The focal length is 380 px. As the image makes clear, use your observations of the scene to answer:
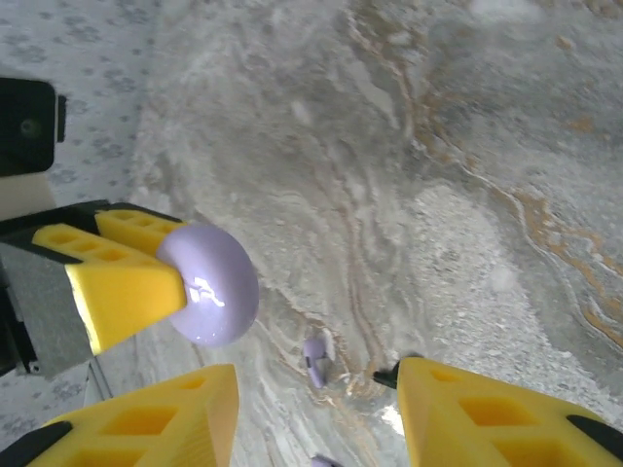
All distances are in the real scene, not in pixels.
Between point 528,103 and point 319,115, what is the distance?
0.491 ft

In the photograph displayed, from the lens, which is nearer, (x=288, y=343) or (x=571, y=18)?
(x=571, y=18)

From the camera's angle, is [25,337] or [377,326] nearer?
[25,337]

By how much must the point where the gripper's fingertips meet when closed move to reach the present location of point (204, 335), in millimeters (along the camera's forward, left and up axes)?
(49, 42, -3)

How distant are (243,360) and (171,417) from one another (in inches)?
10.96

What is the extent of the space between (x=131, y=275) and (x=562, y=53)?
0.665 feet

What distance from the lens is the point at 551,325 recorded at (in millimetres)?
161

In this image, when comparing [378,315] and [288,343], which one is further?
[288,343]

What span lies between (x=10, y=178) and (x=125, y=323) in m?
0.09

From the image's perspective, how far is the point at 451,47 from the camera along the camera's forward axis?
0.21 meters

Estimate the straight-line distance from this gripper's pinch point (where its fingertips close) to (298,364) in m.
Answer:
0.20

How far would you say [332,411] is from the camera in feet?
0.82

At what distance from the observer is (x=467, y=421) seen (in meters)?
0.06

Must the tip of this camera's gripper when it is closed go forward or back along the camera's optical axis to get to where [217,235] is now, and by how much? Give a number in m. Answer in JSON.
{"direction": "forward", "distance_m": 0.050}

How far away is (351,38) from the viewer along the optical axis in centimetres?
27.0

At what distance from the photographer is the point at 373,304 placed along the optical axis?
23.4 centimetres

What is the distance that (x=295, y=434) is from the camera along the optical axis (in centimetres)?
27.5

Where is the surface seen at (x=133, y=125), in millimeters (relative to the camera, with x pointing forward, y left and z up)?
(678, 321, 194)

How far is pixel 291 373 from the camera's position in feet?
0.93

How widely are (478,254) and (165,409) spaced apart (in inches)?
6.38

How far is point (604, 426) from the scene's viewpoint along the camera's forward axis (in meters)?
0.06

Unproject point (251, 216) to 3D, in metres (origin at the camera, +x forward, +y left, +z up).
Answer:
(0.347, 0.056, 0.016)

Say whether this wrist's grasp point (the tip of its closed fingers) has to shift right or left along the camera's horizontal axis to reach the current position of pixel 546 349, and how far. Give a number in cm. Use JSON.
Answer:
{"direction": "right", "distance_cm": 9.9}

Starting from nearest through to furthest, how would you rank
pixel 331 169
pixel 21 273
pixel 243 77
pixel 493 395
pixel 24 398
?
pixel 493 395
pixel 21 273
pixel 331 169
pixel 243 77
pixel 24 398

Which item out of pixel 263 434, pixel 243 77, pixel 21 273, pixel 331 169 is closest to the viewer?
pixel 21 273

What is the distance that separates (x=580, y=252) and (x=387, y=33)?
17.5cm

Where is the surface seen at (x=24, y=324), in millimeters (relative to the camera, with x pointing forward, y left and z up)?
(152, 116, -37)
